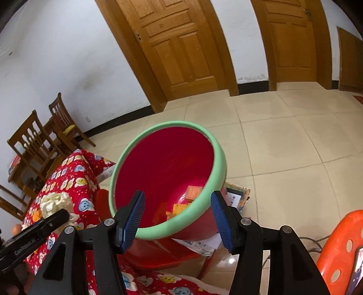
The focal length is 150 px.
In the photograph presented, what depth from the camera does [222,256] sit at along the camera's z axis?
1.593 feet

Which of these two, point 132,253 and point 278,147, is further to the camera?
point 278,147

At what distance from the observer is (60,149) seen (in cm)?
117.1

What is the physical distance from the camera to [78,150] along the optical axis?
0.444 m

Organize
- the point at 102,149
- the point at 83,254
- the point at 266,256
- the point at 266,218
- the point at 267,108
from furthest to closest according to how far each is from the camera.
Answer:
the point at 102,149 > the point at 267,108 > the point at 266,218 > the point at 266,256 > the point at 83,254

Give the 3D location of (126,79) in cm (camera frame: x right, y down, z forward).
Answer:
(-61.5, -77.5, 143.1)

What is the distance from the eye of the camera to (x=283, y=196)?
57.3 cm

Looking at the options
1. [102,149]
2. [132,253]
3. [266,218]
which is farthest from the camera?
[102,149]

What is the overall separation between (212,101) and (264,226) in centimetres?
125.2

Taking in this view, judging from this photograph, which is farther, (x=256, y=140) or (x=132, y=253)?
(x=256, y=140)

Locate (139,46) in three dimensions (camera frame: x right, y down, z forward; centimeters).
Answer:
(-46.3, -114.9, 131.1)

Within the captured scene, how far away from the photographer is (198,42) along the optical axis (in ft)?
4.067

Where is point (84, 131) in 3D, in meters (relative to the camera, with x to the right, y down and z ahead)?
(-1.664, -0.301, 2.102)

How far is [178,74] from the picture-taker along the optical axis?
155.3cm

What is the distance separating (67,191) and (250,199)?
2.461 feet

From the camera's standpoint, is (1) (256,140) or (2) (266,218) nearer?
(2) (266,218)

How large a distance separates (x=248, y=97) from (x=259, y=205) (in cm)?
107.9

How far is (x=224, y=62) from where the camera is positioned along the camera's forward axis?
3.852 feet

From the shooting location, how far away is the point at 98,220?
0.195m

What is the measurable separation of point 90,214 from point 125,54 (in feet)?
5.044

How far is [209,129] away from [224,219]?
111.4 centimetres

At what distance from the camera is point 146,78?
1.439 metres

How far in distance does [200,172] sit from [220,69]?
1.432m
